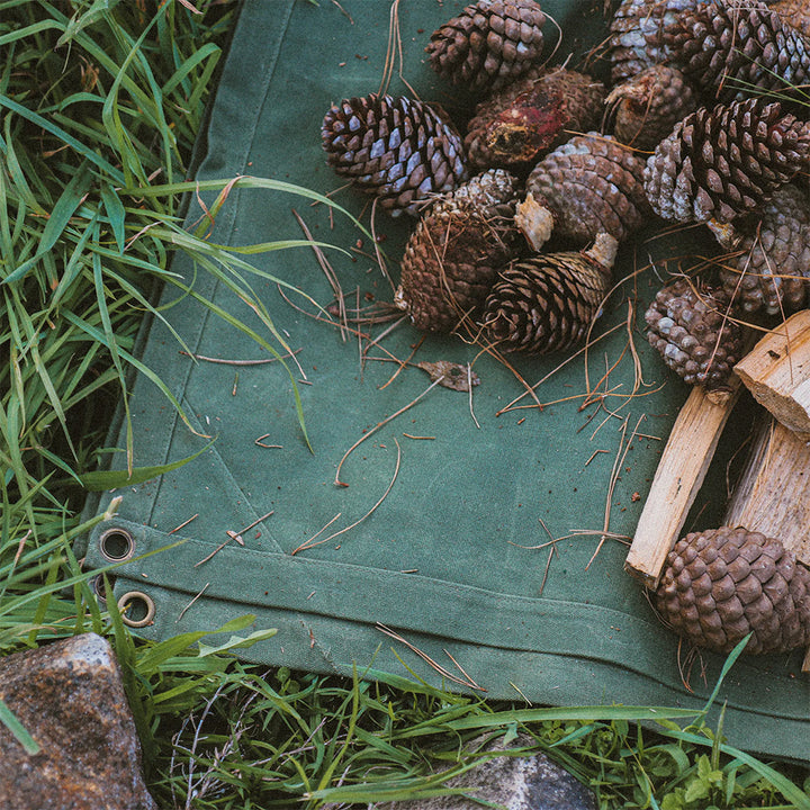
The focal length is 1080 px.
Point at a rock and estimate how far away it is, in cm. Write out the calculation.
Location: (511, 785)
Opposite edges: (376, 806), (581, 783)
Size in the image = √((581 − 376)² + (806 − 783)²) = 206 px
Actual size ≈ 11.5 cm
Distance from the camera = focal length × actual size ÷ size in the image = 1080 × 11.5 ÷ 206 = 60.3 cm
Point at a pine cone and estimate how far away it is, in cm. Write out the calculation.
Location: (458, 252)
Opposite edges: (417, 327), (503, 170)
Size in the image = √((503 − 417)² + (327 − 170)²) = 179 px
Actual size ≈ 10.7 cm
Distance from the camera = focal length × actual size ÷ size in the image = 1080 × 10.7 ÷ 179 = 64.6 cm
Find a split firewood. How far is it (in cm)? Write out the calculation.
Location: (678, 480)
Opposite edges: (638, 577), (732, 377)
Size in the image = √((732 − 638)² + (577 − 377)²) = 221 px
Actual size ≈ 12.9 cm
Distance from the camera = focal length × actual size ÷ size in the image = 1080 × 12.9 ÷ 221 = 63.0 cm
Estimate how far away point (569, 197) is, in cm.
63.5
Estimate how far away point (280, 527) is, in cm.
64.8
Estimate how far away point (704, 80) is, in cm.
62.3
